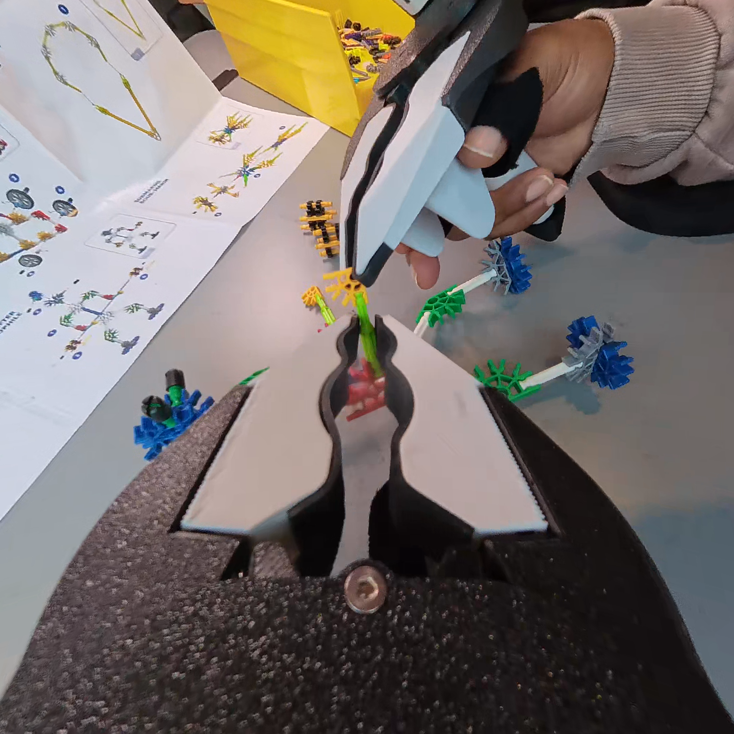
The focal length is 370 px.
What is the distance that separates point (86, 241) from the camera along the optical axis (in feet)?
1.085

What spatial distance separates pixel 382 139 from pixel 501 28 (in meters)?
0.057

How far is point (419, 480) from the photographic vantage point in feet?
0.240

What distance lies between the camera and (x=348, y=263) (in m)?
0.141

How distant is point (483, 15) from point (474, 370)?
0.158m

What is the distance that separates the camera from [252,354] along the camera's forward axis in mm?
243

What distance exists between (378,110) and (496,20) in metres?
0.068

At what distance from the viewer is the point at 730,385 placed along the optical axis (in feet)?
0.627

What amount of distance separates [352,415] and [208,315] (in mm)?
145

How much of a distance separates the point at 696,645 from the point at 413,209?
196 mm

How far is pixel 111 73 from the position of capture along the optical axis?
33.8 centimetres

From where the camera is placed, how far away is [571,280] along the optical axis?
240 mm

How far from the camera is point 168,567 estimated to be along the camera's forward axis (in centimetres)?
6.0

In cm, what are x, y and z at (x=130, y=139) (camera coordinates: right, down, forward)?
(-23.3, -22.6, 35.9)

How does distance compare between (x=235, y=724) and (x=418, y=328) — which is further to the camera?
(x=418, y=328)

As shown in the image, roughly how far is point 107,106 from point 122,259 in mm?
162

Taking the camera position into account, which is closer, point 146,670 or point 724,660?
point 146,670

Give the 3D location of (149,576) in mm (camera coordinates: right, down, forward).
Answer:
(-33, 32, 59)

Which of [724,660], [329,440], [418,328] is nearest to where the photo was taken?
[329,440]

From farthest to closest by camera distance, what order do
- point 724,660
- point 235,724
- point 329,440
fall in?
1. point 724,660
2. point 329,440
3. point 235,724

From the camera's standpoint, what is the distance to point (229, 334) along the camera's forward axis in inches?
10.04

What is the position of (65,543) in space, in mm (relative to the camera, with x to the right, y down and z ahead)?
(-154, 89, 194)

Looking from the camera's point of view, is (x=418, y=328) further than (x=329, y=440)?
Yes
